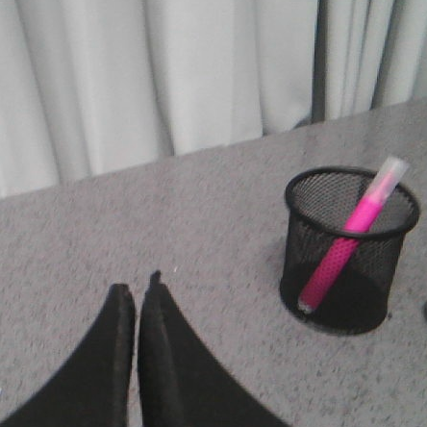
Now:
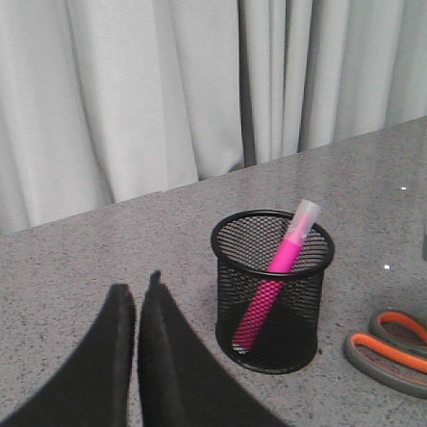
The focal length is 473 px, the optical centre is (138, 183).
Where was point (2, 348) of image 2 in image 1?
[67, 290]
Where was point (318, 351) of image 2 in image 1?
[388, 315]
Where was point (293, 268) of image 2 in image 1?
[371, 229]
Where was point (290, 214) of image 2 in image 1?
[373, 172]
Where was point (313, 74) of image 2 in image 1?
[397, 23]
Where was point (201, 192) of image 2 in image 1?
[265, 148]
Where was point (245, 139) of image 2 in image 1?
[315, 93]
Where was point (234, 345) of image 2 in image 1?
[299, 304]
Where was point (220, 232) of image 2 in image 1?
[295, 187]
